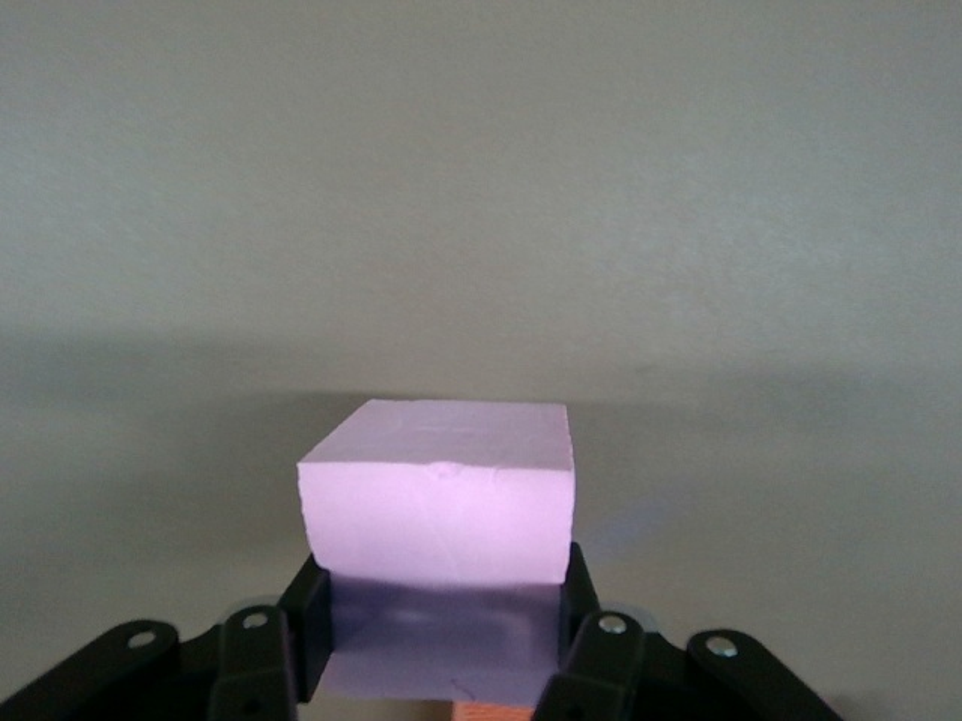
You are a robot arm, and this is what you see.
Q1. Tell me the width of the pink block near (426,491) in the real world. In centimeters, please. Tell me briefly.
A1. The real width of the pink block near (426,491) is roughly 6.1cm.

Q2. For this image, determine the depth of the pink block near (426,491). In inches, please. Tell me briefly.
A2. Measured from the camera, the pink block near (426,491) is 5.0in away.

